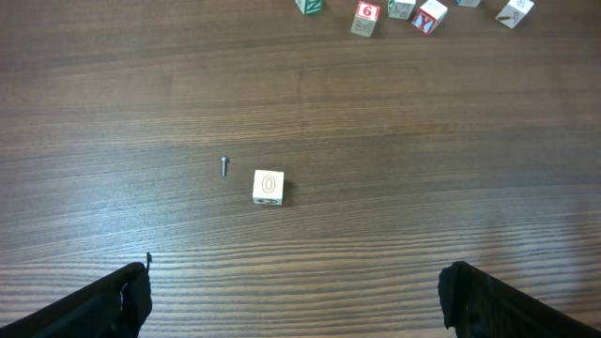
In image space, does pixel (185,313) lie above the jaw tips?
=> No
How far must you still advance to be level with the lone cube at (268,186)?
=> 20.6 cm
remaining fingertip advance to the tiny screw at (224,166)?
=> 24.5 cm
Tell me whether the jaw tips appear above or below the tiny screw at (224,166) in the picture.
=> Below
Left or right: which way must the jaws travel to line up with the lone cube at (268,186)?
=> Left
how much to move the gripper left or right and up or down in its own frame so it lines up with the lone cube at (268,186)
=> Left 3.4 cm, down 8.2 cm
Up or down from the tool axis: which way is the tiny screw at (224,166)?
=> Down
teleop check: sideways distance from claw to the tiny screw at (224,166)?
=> Left 8.7 cm
